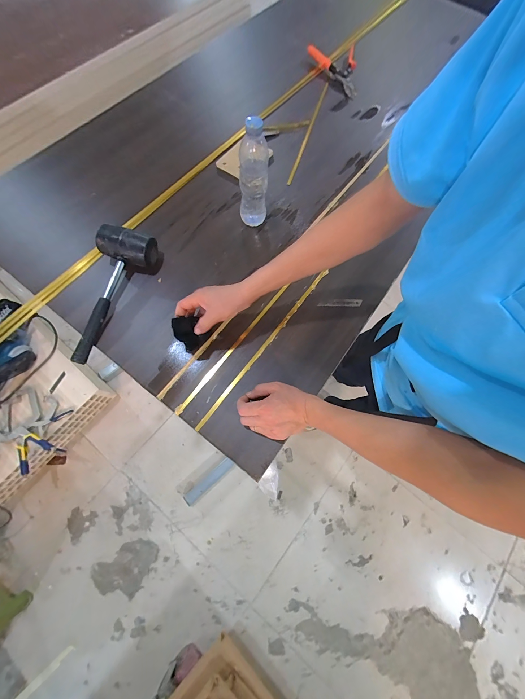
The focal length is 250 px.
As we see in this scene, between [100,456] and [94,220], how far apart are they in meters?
1.11

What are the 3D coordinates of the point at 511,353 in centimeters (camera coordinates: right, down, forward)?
(20.2, 0.3, 20.4)

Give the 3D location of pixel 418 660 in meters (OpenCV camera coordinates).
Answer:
(0.651, 1.300, 1.050)

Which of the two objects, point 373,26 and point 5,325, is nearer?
point 5,325

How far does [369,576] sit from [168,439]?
1128 millimetres

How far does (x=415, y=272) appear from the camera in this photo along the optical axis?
32.4 centimetres

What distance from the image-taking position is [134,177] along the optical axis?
69.3 centimetres

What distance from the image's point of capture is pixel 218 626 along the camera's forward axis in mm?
1062

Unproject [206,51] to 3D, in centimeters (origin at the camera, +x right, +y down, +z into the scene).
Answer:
(-17.9, -95.9, 80.8)

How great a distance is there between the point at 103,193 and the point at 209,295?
0.49m

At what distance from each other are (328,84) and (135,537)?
194.4cm

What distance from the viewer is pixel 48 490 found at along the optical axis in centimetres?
119.0

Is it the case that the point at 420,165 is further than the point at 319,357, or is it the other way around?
the point at 319,357

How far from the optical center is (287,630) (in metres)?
1.07

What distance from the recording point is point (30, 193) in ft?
1.99

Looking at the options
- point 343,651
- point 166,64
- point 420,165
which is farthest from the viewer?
point 166,64

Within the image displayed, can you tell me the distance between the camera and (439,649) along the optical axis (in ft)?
3.45

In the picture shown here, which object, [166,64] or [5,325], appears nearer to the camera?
[5,325]

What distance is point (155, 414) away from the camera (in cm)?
135.2

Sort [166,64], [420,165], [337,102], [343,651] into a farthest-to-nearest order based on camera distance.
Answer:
1. [166,64]
2. [343,651]
3. [337,102]
4. [420,165]

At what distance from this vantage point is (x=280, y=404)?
44.3cm

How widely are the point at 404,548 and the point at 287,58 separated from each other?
6.842ft

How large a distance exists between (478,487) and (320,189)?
723 millimetres
